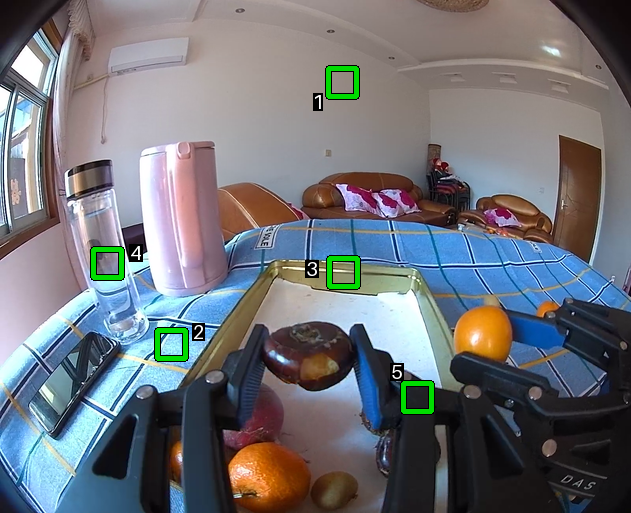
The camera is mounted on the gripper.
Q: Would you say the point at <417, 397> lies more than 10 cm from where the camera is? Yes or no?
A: No
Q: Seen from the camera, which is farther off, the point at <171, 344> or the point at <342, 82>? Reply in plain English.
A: Of the point at <171, 344> and the point at <342, 82>, the one farther from the camera is the point at <342, 82>.
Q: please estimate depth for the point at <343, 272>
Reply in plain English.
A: Seen from the camera, the point at <343, 272> lies at a depth of 31.9 cm.
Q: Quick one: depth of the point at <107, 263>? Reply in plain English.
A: Along the camera's viewing axis, the point at <107, 263> is 20.0 cm out.
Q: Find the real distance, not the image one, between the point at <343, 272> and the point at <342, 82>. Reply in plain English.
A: As the crow flies, the point at <343, 272> to the point at <342, 82> is 331.0 cm.
